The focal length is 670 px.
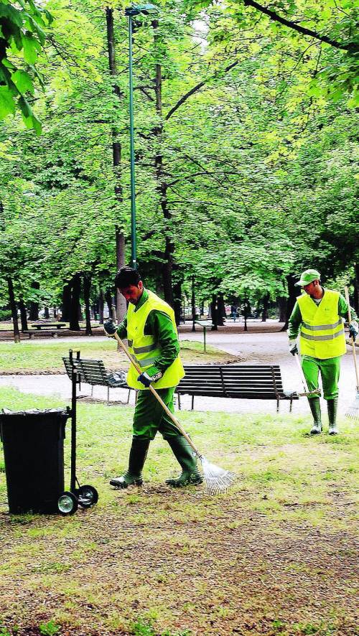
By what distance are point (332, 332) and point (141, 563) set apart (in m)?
4.60

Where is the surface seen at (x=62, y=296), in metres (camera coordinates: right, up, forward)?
(-8.53, 1.54, 49.03)

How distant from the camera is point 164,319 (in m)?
5.86

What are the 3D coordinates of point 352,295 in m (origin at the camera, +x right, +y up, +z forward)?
(10.32, 1.35, 40.31)

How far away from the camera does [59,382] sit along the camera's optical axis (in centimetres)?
1617

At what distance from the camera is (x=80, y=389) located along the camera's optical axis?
14578mm

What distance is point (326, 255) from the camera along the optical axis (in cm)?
2284

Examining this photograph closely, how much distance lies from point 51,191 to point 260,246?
10498mm

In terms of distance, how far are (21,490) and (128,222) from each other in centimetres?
1594

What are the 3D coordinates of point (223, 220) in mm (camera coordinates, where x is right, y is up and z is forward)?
(1439, 3171, 21984)

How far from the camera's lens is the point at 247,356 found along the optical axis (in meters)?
22.4

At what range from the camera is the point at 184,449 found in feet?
19.7

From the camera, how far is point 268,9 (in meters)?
7.09

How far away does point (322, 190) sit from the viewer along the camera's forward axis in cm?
2320

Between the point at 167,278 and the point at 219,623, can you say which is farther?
the point at 167,278

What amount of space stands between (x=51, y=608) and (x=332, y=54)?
8667 millimetres

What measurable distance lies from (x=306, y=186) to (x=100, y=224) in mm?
8354

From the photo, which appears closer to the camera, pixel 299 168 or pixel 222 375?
pixel 222 375

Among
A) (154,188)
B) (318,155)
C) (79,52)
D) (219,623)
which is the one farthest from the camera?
(318,155)

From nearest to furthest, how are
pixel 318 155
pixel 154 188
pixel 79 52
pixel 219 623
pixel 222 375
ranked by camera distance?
pixel 219 623, pixel 222 375, pixel 79 52, pixel 154 188, pixel 318 155

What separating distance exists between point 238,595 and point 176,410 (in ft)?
23.4

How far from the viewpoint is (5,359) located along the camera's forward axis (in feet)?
69.9

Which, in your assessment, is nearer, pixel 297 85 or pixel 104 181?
pixel 297 85
